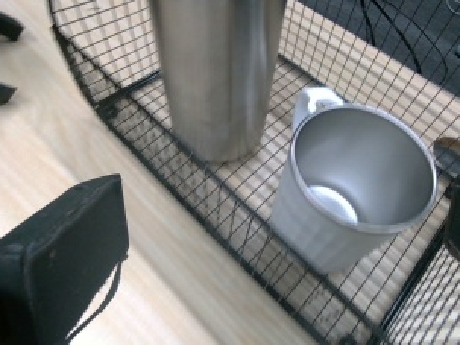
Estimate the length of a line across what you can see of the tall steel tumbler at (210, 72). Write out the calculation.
Physical size ~ 7.8 cm
Edge pixels: (161, 72), (274, 72)
Apparent size = 274 - 161 = 113 px
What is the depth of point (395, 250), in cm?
28.2
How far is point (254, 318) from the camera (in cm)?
24.3
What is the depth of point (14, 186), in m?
0.280
